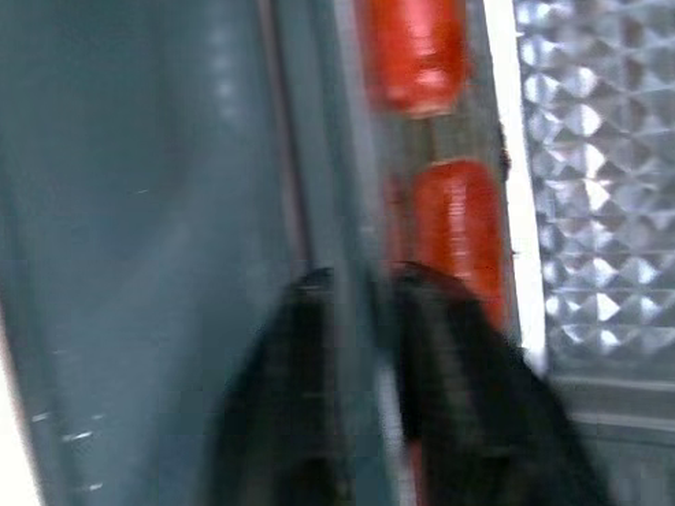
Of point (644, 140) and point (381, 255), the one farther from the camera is point (644, 140).
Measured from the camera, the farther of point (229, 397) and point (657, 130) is point (657, 130).
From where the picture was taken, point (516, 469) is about 0.06 m away.
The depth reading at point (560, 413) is 0.07 m.
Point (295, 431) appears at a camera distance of 0.06 m.
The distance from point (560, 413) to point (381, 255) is 0.04 m.
